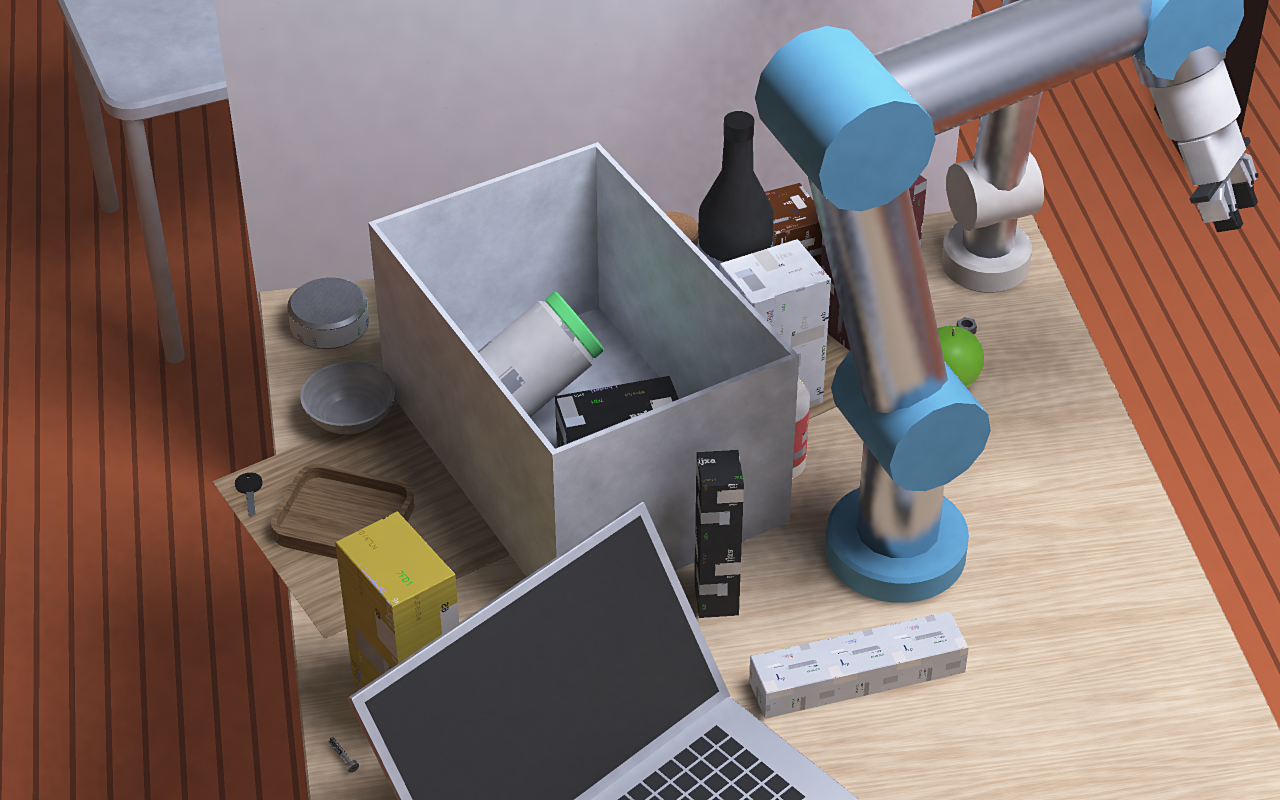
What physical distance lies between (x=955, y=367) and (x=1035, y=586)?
27.1 cm

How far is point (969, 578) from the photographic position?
2.316 metres

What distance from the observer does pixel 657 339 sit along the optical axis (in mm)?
2493

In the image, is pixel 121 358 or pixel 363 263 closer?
pixel 363 263

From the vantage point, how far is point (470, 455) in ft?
7.681

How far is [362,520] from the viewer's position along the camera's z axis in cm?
237.0

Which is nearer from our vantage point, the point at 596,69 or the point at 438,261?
the point at 438,261

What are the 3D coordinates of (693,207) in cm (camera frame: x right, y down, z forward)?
(6.8, -24.3, 303.2)

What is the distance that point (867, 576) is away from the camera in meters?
2.276

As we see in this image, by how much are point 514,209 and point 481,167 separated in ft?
1.607

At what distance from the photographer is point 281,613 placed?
3.119 meters

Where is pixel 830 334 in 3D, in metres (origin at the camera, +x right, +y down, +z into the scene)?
(0.204, -0.070, 2.572)

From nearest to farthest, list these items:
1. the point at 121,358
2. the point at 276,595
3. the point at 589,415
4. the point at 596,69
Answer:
the point at 589,415
the point at 596,69
the point at 276,595
the point at 121,358

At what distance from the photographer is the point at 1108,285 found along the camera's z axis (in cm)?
359.5

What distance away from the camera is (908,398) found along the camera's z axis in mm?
2137

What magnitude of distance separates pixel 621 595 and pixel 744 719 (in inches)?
6.59

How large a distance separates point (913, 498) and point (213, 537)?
1.290 metres
